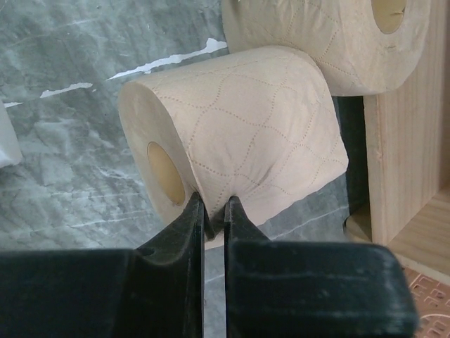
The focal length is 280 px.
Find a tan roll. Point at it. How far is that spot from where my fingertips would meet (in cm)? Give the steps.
Where the fingertips would meet: pixel (224, 198), depth: about 14.9 cm
Tan roll: pixel (241, 124), depth: about 13.6 cm
Ahead = object depth - fingertip depth = 13.6 - 14.9 = -1.3 cm
Right of the fingertips: about 0.9 cm
Down from the fingertips: about -3.7 cm
Distance = sqrt(ahead^2 + right^2 + down^2) = sqrt((-1.3)^2 + 0.9^2 + (-3.7)^2) = 4.0 cm
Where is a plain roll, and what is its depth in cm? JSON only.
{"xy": [366, 44], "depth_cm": 16.1}
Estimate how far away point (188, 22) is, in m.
0.209
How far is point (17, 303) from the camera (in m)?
0.030
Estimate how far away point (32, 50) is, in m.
0.160
